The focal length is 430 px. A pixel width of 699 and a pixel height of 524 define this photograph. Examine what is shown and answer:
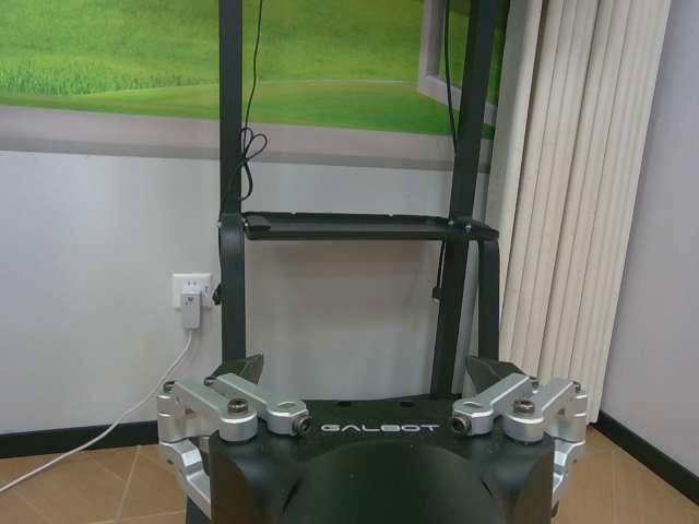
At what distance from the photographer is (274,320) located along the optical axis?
3.472 feet

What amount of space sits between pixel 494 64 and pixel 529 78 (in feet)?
0.43

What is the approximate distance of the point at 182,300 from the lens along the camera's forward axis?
965mm

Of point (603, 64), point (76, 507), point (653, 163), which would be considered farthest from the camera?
point (653, 163)

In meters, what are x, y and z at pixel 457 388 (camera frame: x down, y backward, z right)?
(0.340, -1.191, 0.314)

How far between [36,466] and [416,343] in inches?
37.16

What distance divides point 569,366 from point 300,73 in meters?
0.99

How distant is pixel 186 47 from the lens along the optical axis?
868mm

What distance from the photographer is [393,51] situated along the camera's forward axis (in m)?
0.97

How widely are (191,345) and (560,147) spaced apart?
3.203ft

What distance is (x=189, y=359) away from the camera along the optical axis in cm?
103.0

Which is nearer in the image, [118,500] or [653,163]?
[118,500]

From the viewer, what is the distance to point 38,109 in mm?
834

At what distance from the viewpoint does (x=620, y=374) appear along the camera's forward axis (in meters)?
1.14

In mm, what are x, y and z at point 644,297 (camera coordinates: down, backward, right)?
(79, -1069, 759)

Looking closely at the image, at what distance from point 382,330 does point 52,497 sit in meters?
0.81

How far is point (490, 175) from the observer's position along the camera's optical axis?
1.06 metres

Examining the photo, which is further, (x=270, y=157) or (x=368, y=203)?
(x=368, y=203)

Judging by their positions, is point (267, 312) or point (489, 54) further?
point (267, 312)

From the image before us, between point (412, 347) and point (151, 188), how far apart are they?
76.2cm

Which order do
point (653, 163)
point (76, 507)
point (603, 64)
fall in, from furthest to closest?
point (653, 163) → point (603, 64) → point (76, 507)

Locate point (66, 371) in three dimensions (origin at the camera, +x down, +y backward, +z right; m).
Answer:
(0.241, -0.968, -0.634)

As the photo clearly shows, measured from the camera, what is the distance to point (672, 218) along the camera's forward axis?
999 mm
